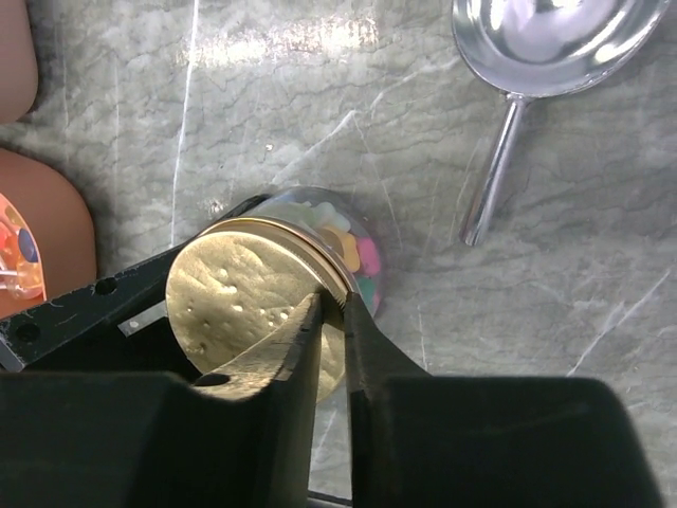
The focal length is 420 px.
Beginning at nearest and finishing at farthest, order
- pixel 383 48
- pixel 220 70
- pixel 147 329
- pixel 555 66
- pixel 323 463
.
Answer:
pixel 555 66
pixel 383 48
pixel 220 70
pixel 147 329
pixel 323 463

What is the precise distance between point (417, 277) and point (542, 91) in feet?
0.334

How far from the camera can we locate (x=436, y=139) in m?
0.181

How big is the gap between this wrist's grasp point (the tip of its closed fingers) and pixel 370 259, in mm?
50

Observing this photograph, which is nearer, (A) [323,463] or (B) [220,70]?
(B) [220,70]

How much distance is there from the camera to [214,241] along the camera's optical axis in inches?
6.09

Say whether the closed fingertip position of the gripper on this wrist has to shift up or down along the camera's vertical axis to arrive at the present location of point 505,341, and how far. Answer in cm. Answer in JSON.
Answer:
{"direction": "down", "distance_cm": 2.7}

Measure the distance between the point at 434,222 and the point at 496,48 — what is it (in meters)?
0.079

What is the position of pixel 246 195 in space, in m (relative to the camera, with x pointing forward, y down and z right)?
(0.220, -0.030, -0.052)

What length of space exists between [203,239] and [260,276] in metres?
0.026

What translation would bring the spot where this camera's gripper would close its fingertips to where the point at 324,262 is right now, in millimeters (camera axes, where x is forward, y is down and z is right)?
(3, -14, -3)

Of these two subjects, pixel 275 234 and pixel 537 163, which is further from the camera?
pixel 537 163

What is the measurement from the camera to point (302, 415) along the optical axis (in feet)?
0.312

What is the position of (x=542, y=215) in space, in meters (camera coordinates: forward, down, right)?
(0.180, -0.016, 0.085)

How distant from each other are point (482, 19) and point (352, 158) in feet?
0.260

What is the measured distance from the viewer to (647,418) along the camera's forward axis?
0.671ft

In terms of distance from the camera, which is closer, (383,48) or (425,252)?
(383,48)

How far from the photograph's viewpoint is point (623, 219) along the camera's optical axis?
0.563 feet

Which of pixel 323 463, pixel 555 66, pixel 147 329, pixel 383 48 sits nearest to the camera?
pixel 555 66

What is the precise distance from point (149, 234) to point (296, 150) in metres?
0.114

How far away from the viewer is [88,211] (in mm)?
252

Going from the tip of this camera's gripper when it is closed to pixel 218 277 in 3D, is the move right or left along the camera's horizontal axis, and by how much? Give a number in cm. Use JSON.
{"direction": "left", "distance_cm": 4.4}

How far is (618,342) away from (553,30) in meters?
0.141

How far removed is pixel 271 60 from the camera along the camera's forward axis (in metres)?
0.187

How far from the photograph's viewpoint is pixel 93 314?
0.581 ft

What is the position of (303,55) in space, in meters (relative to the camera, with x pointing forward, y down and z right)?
(0.182, -0.086, -0.019)

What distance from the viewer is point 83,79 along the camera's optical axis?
0.220 m
